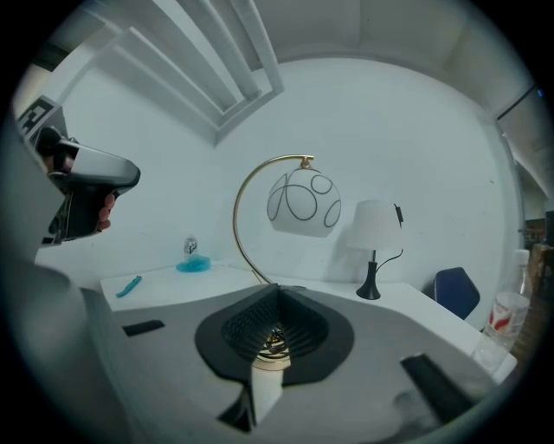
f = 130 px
**Question:** What distance is the surface at (299, 209) from the camera at? Use a full sentence.
**Answer:** Relative to the camera, the surface at (299, 209) sits at a depth of 7.0 inches.

**Question:** How much larger is the depth of the surface at (380, 124) than that of the surface at (351, 296)? Use a full sentence.
**Answer:** From the viewpoint, the surface at (380, 124) is farther than the surface at (351, 296) by approximately 2.9 inches.

**Question:** Find which of the surface at (231, 262) and the surface at (343, 286) lies farther from the camera. Use a full sentence.
**Answer:** Seen from the camera, of the surface at (231, 262) and the surface at (343, 286) the further one is the surface at (231, 262).

**Question:** What distance separates the surface at (351, 296) from the surface at (343, 286)? Use a full sentence.
**Answer:** In the real scene, the surface at (351, 296) and the surface at (343, 286) are separated by 3.3 inches, point to point.

**Question:** quick q: the surface at (353, 116) under 10 inches from the cam?
**Answer:** No

